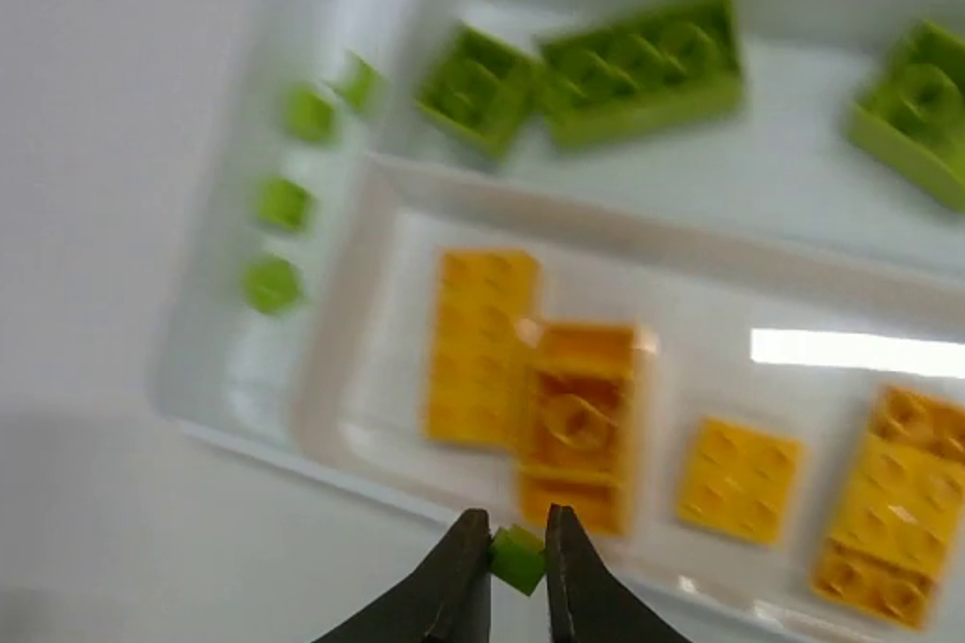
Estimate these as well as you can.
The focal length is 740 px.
With left and right reversed by mistake, which of the small square studded green brick at (287,203) or the small lime green lego at (516,553) would be picked as 'the one on the left'?
=> The small lime green lego
For an arm entering from the right edge of the camera's view, which of the yellow lego at (741,471) or the small square studded green brick at (287,203) is first in line?
=> The yellow lego
